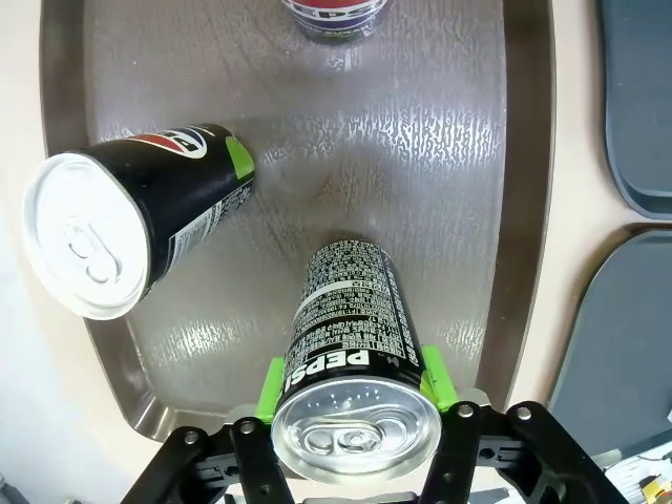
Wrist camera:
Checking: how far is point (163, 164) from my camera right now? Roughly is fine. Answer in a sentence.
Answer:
It's roughly 11 cm from the lens.
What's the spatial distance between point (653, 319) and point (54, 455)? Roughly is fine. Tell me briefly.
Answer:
Roughly 69 cm in a straight line.
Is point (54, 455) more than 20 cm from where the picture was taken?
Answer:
Yes
